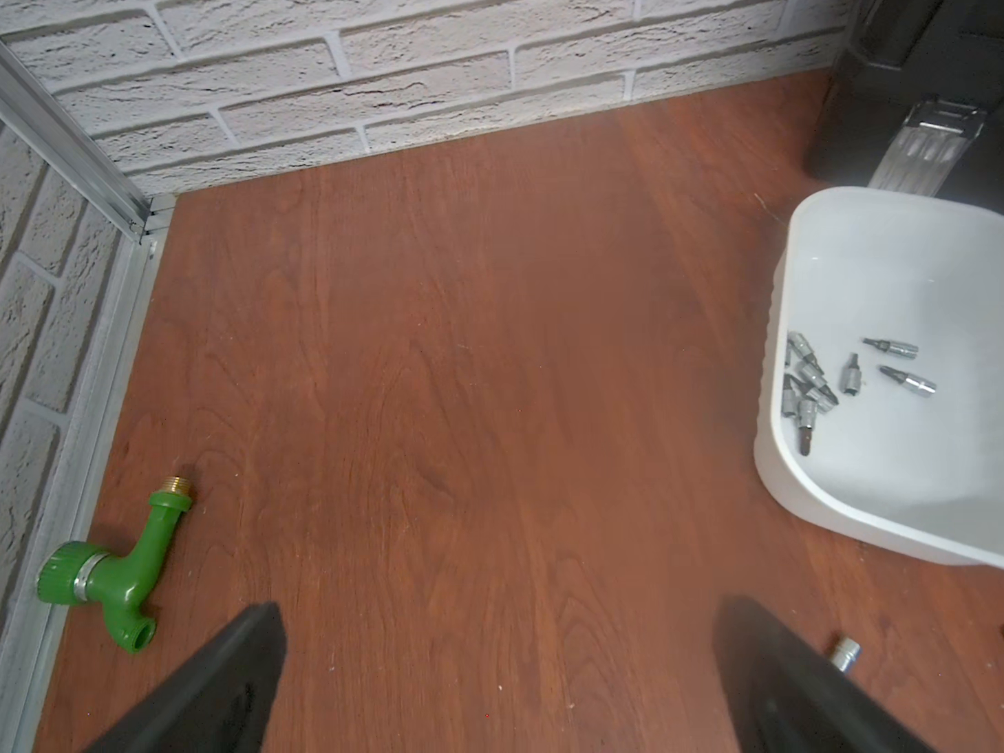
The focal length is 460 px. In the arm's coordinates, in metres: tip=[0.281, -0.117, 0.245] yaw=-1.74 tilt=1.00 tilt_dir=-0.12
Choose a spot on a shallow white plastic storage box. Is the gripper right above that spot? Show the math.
Shallow white plastic storage box: pixel (960, 475)
Going straight down, the gripper lands at: (537, 631)
Offset right in the picture ≈ 0.292 m
Offset up in the picture ≈ 0.084 m
Picture right, in the arm's axes = (cos(yaw), sin(yaw)) = (cos(-1.74), sin(-1.74)) = (-0.168, -0.986)
Picture up, in the arm's axes = (-sin(yaw), cos(yaw)) = (0.986, -0.168)
Move = offset right × picture right + offset up × picture up = 0.292 × (-0.168, -0.986) + 0.084 × (0.986, -0.168) = (0.034, -0.302) m
Target = tip + move = (0.281, -0.117) + (0.034, -0.302) = (0.315, -0.419) m
Length of the move = √(0.034² + (-0.302)²) = 0.304 m
Lined up (within 0.02 m)? 0.304 ≥ 0.02, so no
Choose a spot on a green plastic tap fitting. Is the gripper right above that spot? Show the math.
Green plastic tap fitting: pixel (84, 576)
Going straight down, the gripper lands at: (537, 631)
Offset right in the picture ≈ -0.309 m
Offset up in the picture ≈ 0.032 m
Picture right, in the arm's axes = (cos(yaw), sin(yaw)) = (cos(-1.74), sin(-1.74)) = (-0.168, -0.986)
Picture up, in the arm's axes = (-sin(yaw), cos(yaw)) = (0.986, -0.168)
Move = offset right × picture right + offset up × picture up = -0.309 × (-0.168, -0.986) + 0.032 × (0.986, -0.168) = (0.083, 0.299) m
Target = tip + move = (0.281, -0.117) + (0.083, 0.299) = (0.364, 0.182) m
Length of the move = √(0.083² + 0.299²) = 0.310 m
Lined up (within 0.02 m)? 0.310 ≥ 0.02, so no
